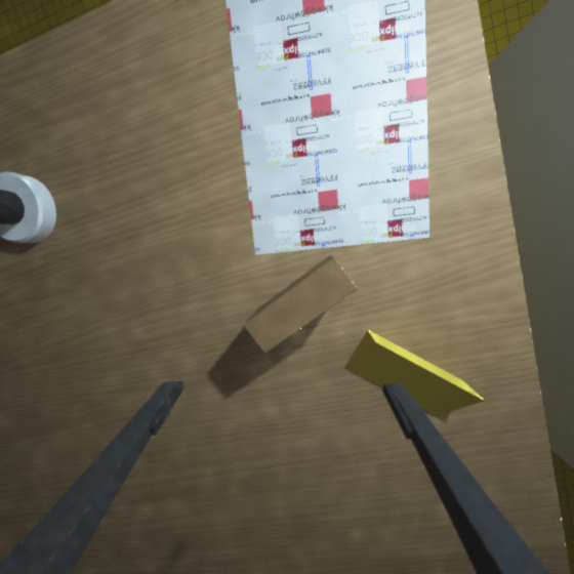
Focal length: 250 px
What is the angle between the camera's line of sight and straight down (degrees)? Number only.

11

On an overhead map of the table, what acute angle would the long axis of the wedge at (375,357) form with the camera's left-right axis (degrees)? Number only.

28

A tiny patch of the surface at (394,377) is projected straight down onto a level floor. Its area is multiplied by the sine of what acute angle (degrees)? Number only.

53

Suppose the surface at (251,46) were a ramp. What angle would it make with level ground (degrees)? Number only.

0

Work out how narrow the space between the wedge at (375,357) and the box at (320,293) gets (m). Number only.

0.07

